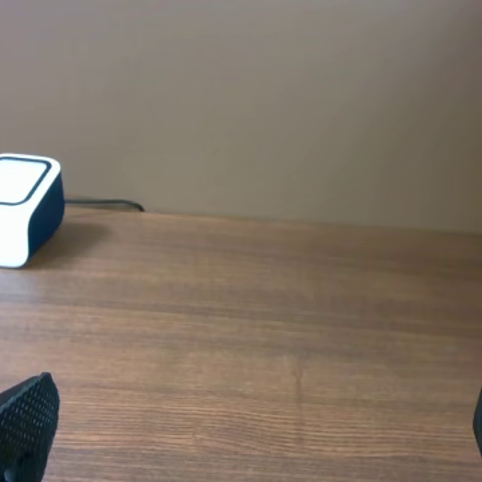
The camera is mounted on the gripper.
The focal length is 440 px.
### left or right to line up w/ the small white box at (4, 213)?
left

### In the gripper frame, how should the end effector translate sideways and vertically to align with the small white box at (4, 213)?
left by 271 mm; down by 88 mm

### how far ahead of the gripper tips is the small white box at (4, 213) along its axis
340 mm

